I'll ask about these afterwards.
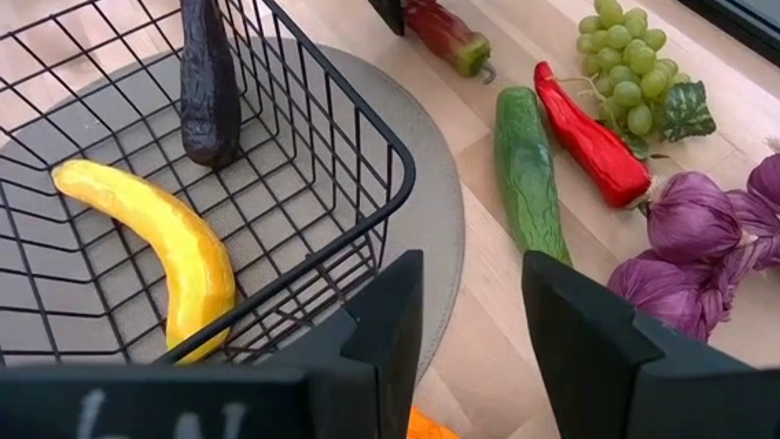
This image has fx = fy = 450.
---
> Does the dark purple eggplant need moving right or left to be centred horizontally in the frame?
right
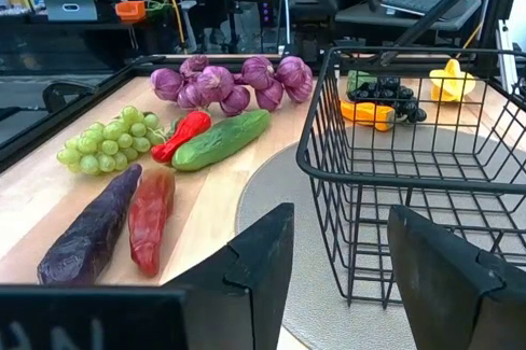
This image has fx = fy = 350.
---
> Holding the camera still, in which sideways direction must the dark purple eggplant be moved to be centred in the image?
right
